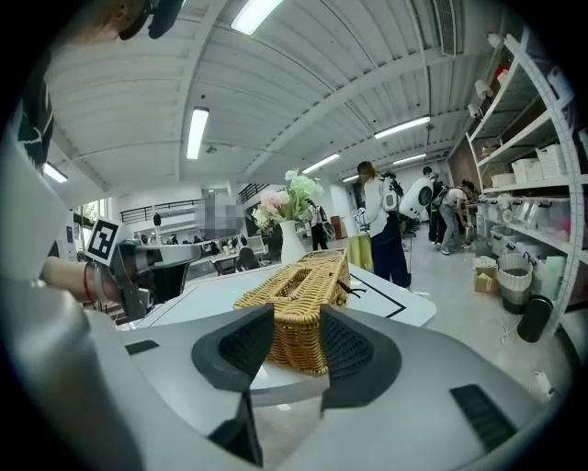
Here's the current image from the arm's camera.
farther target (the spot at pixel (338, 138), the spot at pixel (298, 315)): spot at pixel (338, 138)
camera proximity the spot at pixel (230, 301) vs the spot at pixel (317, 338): spot at pixel (317, 338)
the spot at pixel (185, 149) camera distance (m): 2.10
